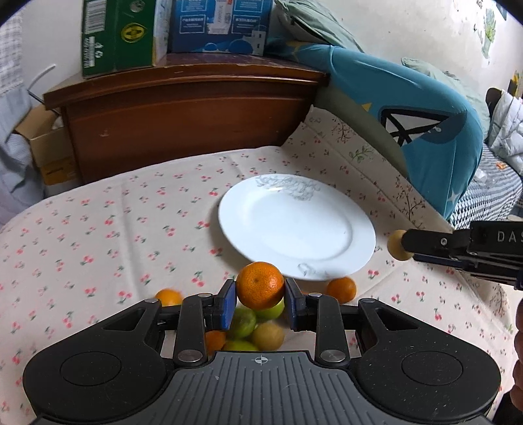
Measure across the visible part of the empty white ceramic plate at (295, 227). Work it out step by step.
Physical size ≈ 20.3 cm
Edge pixels: (222, 196), (372, 256)
Size in the image = √((372 − 222)² + (256 − 196)²) = 162 px
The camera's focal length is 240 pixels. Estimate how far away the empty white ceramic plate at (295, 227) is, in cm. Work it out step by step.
Depth = focal length × physical size / size in the image = 240 × 20.3 / 162 = 30.1 cm
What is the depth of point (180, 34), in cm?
43.6
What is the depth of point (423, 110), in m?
0.243
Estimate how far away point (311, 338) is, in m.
0.211
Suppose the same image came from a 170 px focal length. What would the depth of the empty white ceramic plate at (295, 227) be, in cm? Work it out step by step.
Depth = focal length × physical size / size in the image = 170 × 20.3 / 162 = 21.3 cm
